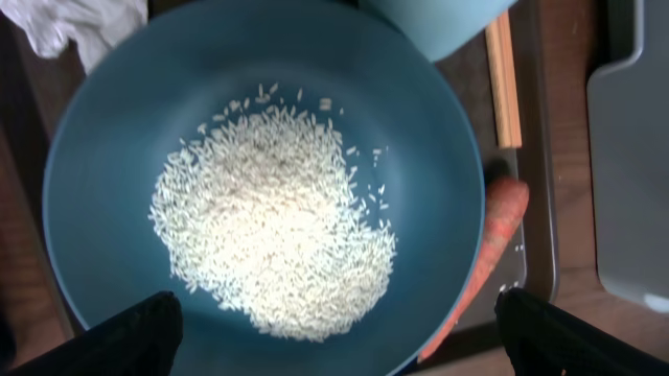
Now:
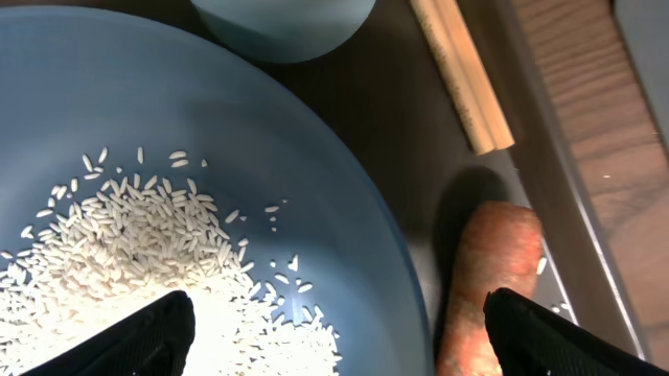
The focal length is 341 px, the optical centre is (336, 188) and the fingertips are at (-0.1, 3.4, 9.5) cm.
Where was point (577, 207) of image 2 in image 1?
[546, 192]
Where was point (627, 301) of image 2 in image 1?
[557, 249]
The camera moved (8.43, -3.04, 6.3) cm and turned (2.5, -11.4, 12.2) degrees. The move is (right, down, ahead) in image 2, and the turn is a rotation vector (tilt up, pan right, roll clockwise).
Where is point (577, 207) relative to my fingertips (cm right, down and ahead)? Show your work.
In image 1: (546, 192)
Lens distortion: small
Corrected for the turn = (546, 192) rotated by (-2.5, 11.4, -12.2) degrees = (650, 149)
Shift in x = 650 - 577 = 73 px
Pixels from centre = 650 - 336 = 314 px
Depth = (focal length * move right - pixels from centre * move ahead) / shift = (341 * 8.43 - 314 * 6.3) / 73 = (2874.63 - 1978.2) / 73 = 896.43 / 73 = 12.3 cm
Right of the camera = (x - centre x) * depth / focal length = (577 - 336) * 12.3 / 341 = 8.7 cm
Down from the camera = (y - centre y) * depth / focal length = (207 - 188) * 12.3 / 341 = 0.7 cm
From the fingertips = (right, down, depth) - fingertips = (8.7, 0.7, 12.3) - (-0.1, 3.4, 9.5) = (8.8, -2.7, 2.8) cm
Is that point where the fingertips would close? no
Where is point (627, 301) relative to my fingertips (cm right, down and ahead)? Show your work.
In image 1: (557, 249)
Lens distortion: small
Corrected for the turn = (557, 249) rotated by (-2.5, 11.4, -12.2) degrees = (683, 211)
Shift in y = 211 - 301 = -90 px
Pixels from centre = 211 - 188 = 23 px
Depth = (focal length * move down - pixels from centre * move ahead) / shift = (341 * (-3.04) - 23 * 6.3) / (-90) = (-1036.64 - 144.9) / (-90) = -1181.54 / (-90) = 13.1 cm
Right of the camera = (x - centre x) * depth / focal length = (627 - 336) * 13.1 / 341 = 11.2 cm
Down from the camera = (y - centre y) * depth / focal length = (301 - 188) * 13.1 / 341 = 4.3 cm
From the fingertips = (right, down, depth) - fingertips = (11.2, 4.3, 13.1) - (-0.1, 3.4, 9.5) = (11.3, 0.9, 3.6) cm
Is that point where the fingertips would close? no
